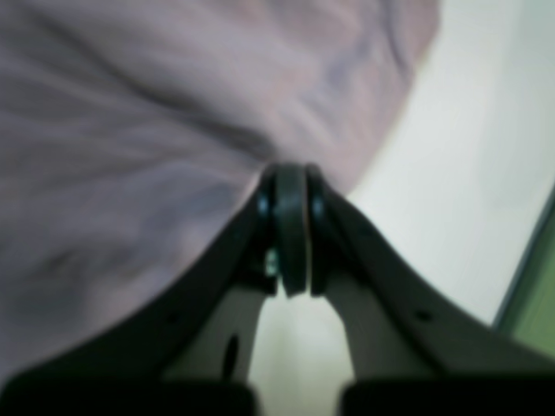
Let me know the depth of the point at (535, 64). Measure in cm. roughly 17.5 cm
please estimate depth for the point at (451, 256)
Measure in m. roughly 0.184 m
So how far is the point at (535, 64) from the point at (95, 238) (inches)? roughly 9.7 in
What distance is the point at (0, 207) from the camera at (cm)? roughly 11.0 cm
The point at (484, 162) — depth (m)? roughly 0.177 m
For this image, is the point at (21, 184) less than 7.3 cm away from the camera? no
